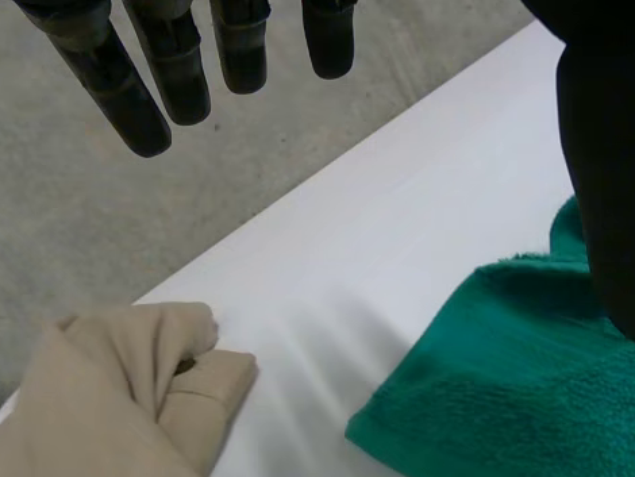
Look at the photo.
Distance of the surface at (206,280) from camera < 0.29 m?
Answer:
No
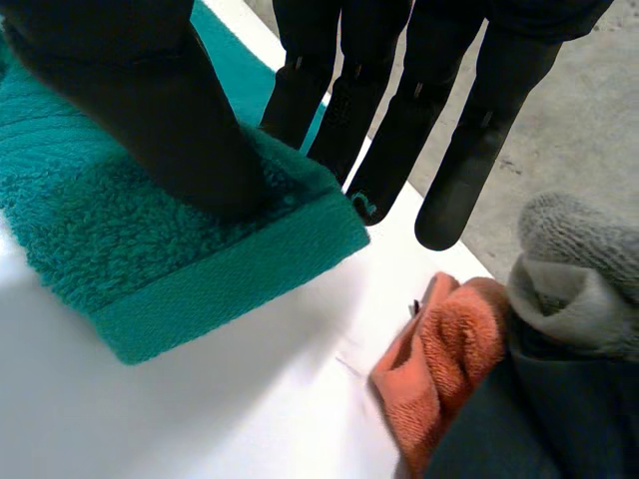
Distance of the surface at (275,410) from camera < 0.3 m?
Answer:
Yes
